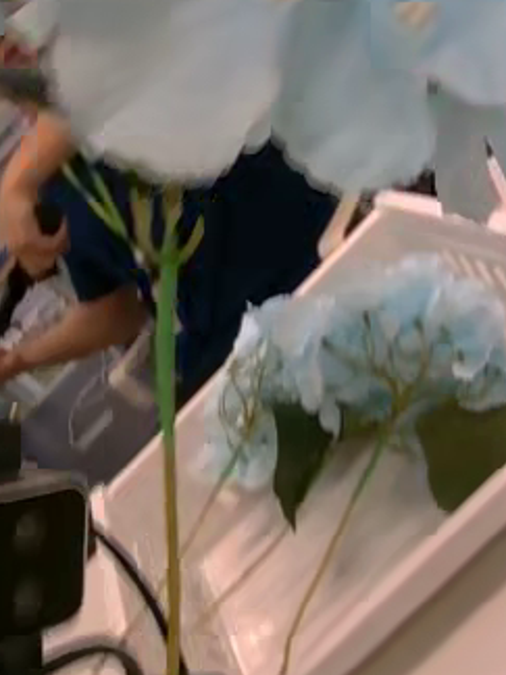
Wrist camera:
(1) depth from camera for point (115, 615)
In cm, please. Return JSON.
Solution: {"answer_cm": 56.6}
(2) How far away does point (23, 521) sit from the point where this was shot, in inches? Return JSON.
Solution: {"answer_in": 7.7}
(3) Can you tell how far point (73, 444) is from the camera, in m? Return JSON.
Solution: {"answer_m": 4.066}
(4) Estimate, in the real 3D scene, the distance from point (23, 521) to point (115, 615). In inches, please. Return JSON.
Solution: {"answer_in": 15.8}
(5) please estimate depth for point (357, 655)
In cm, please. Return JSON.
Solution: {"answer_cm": 49.1}
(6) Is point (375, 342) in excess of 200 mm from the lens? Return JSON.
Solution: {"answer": true}
